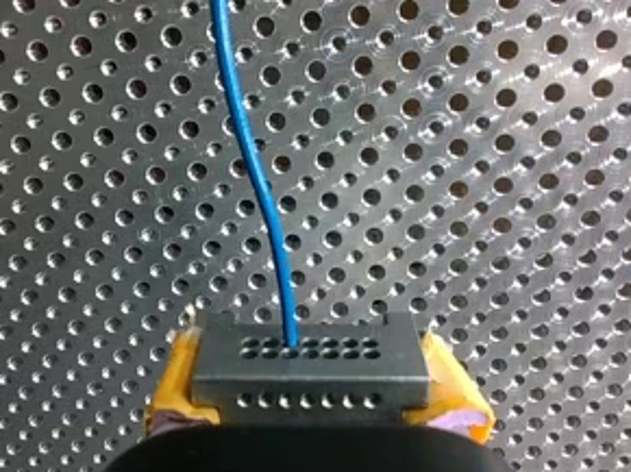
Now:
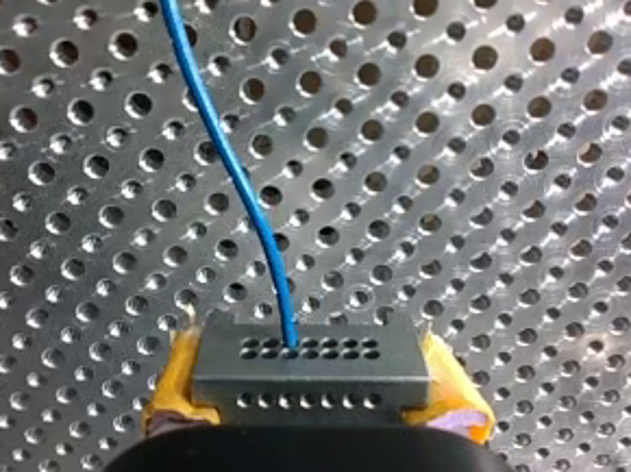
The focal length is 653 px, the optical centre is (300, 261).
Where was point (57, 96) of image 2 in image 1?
[236, 235]
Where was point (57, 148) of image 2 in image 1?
[231, 268]
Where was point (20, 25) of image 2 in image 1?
[218, 189]
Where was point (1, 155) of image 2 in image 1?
[192, 270]
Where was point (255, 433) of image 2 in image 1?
on the gripper
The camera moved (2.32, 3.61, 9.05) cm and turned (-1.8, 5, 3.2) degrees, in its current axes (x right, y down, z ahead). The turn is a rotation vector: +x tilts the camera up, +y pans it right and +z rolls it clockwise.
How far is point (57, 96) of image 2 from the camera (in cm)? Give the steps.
Match in image 1: (236, 235)
Lens distortion: small
Corrected for the turn = (236, 235) rotated by (1.8, -5, -3.2) degrees = (176, 219)
Shift in y = 219 - 96 = 123 px
Pixels from centre = 219 - 261 = -42 px
Depth = (focal length × move down - pixels from centre × move ahead) / shift = (653 × 3.61 - (-42) × 9.05) / 123 = (2357.33 - (-380.1)) / 123 = 2737.43 / 123 = 22.3 cm
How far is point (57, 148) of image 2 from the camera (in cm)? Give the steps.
Match in image 1: (231, 268)
Lens distortion: small
Corrected for the turn = (231, 268) rotated by (1.8, -5, -3.2) degrees = (173, 253)
Shift in x = 173 - 57 = 116 px
Pixels from centre = 173 - 300 = -127 px
Depth = (focal length × move right - pixels from centre × move ahead) / shift = (653 × 2.32 - (-127) × 9.05) / 116 = (1514.96 - (-1149.35)) / 116 = 2664.31 / 116 = 23.0 cm
